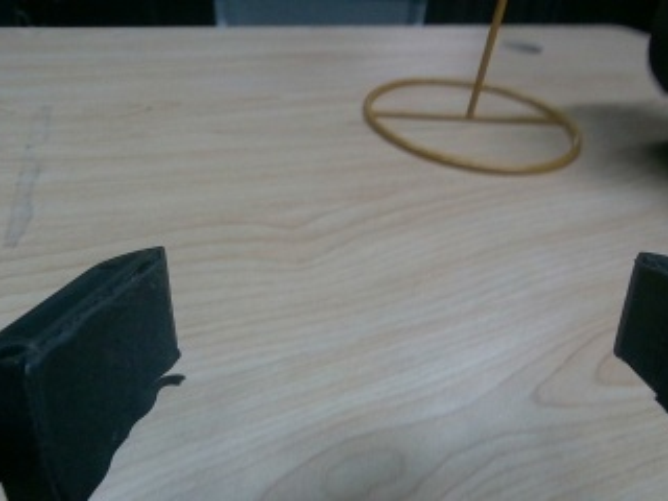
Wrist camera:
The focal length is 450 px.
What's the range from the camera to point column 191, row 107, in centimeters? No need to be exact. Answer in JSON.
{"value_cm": 32}

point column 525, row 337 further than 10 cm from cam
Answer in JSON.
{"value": true}

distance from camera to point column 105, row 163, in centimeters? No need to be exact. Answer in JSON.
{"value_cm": 25}

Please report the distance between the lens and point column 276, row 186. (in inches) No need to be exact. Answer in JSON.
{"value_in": 10}

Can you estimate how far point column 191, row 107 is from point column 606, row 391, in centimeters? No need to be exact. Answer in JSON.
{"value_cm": 29}

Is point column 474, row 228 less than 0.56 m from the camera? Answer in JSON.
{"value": true}

